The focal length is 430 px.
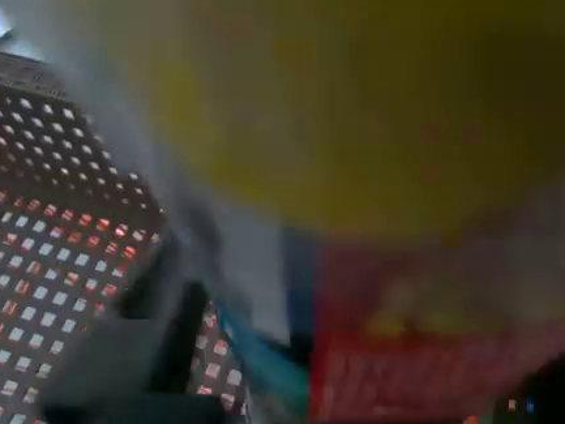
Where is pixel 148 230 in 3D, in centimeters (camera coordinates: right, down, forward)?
(-7.7, 1.1, 25.3)

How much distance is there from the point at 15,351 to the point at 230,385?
0.113m

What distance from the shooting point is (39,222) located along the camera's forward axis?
0.258 meters

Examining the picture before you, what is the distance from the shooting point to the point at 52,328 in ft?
0.760

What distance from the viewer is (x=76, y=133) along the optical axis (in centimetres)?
21.9

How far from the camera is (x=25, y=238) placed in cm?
25.5

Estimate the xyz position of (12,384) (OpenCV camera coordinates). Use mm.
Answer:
(-134, 86, 221)

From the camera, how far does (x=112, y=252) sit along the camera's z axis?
0.247m

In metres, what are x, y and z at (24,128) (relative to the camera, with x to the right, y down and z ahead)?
(-0.129, -0.042, 0.223)

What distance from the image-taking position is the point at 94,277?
9.52 inches

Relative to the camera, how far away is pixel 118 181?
23.8 cm

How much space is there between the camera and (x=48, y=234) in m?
0.254

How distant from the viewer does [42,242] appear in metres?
0.253
